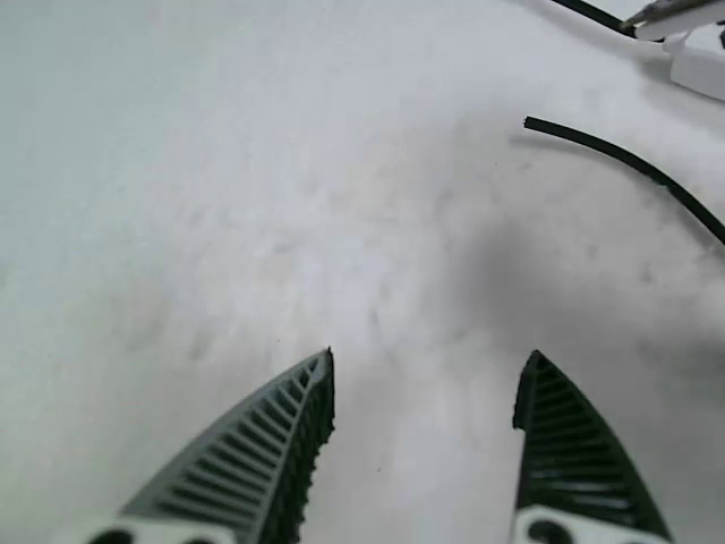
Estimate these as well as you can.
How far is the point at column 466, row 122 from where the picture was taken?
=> 0.232m
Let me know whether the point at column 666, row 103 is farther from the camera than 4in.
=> Yes
